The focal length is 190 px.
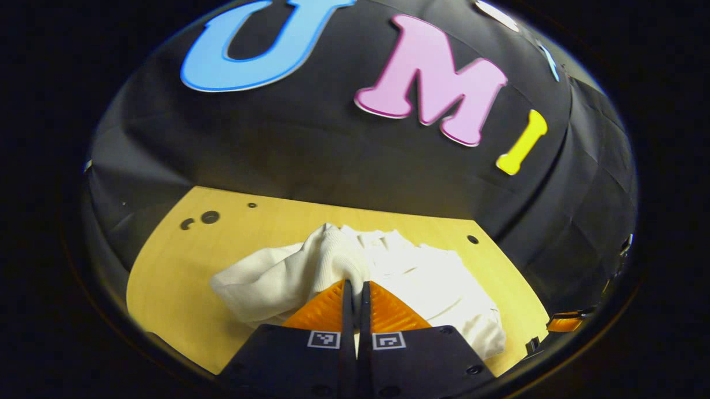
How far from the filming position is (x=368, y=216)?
554 millimetres

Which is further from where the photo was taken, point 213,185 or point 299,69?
point 213,185

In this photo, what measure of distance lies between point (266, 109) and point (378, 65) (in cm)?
23.7

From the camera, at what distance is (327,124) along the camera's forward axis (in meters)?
0.344

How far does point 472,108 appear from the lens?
32.5 cm

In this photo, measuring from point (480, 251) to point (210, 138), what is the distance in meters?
0.884

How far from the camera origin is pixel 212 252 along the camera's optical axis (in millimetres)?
299

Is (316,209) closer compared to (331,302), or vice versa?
(331,302)

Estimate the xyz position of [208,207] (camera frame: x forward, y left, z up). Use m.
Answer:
(0.402, 0.411, -0.022)

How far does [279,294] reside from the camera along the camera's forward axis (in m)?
0.143

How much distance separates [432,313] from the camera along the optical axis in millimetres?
269

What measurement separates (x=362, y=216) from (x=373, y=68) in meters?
0.442

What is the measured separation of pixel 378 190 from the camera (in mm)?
505

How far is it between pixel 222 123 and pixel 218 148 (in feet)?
0.251

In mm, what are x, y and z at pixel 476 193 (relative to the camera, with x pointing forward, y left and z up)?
(554, -429, 25)

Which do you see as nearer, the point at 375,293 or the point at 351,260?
the point at 375,293

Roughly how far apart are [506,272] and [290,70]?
2.827ft

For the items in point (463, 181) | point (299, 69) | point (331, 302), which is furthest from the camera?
point (463, 181)

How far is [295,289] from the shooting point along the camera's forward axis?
0.146 metres

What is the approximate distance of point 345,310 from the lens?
8.7 cm

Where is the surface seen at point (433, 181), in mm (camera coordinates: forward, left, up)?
(492, -222, 59)

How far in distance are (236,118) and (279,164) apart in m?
0.163

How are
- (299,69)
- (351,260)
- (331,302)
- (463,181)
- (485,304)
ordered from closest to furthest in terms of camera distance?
(331,302), (351,260), (299,69), (485,304), (463,181)
